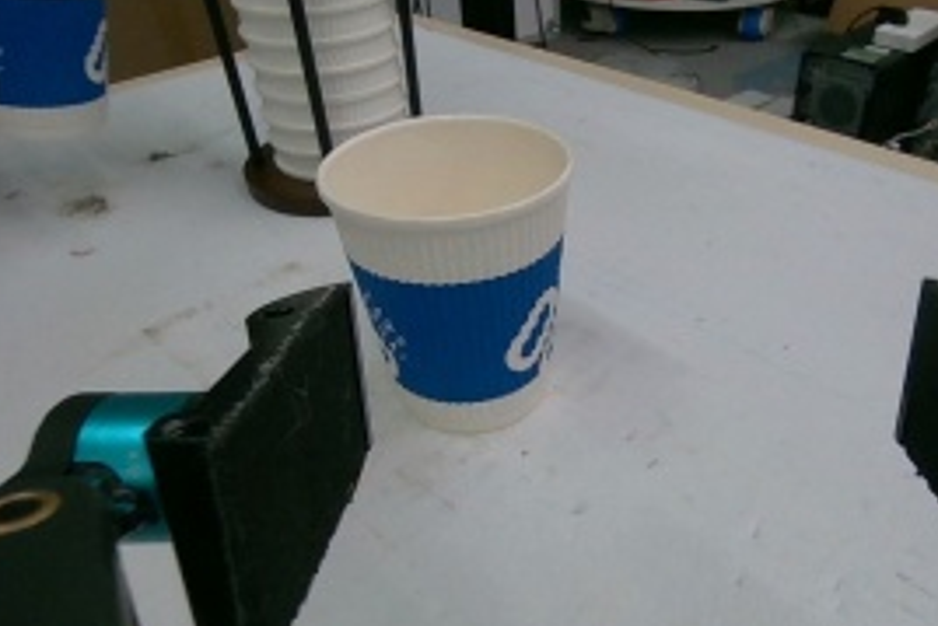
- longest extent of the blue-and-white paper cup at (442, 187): 11 cm
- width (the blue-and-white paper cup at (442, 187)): 6 cm
